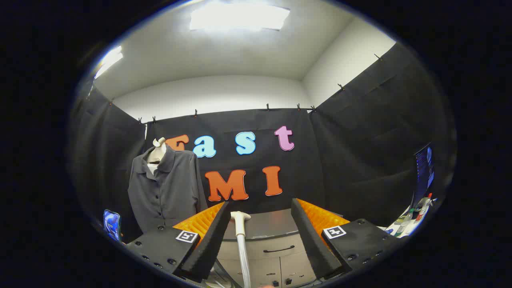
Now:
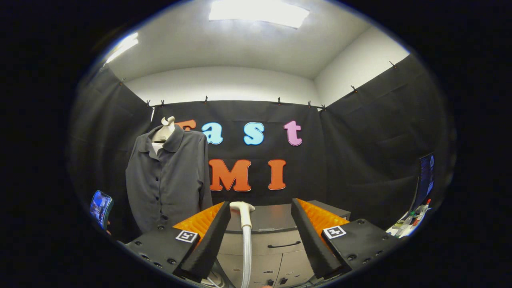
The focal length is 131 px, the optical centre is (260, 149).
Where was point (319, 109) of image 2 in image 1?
[309, 110]
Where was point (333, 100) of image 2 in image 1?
[321, 100]
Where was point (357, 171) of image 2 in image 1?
[352, 170]
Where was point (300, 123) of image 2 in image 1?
[291, 127]
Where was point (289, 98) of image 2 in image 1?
[278, 102]
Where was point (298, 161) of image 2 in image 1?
[292, 165]
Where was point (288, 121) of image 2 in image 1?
[278, 127]
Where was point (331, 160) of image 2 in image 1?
[325, 161]
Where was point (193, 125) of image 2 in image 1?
[185, 139]
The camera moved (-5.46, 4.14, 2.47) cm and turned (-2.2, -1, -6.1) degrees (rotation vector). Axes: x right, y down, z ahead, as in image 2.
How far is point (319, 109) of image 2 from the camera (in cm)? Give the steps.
In image 1: (309, 110)
Lens distortion: too large to triangulate
Depth by eye ≈ 165.5 cm
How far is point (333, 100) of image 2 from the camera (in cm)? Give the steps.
In image 1: (321, 100)
Lens distortion: too large to triangulate
Depth by eye ≈ 211.2 cm
